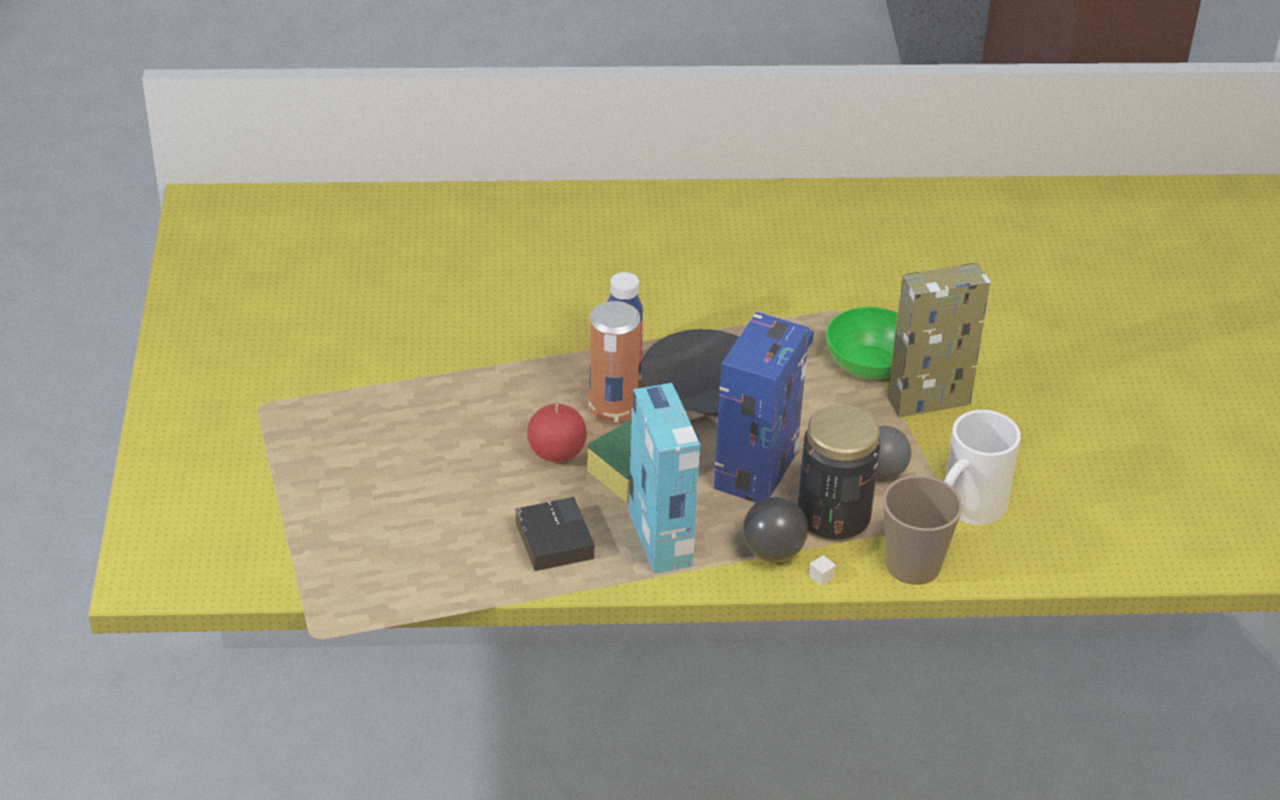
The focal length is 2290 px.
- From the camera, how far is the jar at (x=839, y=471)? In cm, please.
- 229 cm
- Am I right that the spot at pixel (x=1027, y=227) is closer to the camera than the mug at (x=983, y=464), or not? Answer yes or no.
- no
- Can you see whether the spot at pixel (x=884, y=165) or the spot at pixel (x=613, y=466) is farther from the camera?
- the spot at pixel (x=884, y=165)
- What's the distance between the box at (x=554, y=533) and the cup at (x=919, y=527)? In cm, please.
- 37 cm
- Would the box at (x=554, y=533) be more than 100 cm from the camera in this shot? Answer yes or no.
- yes
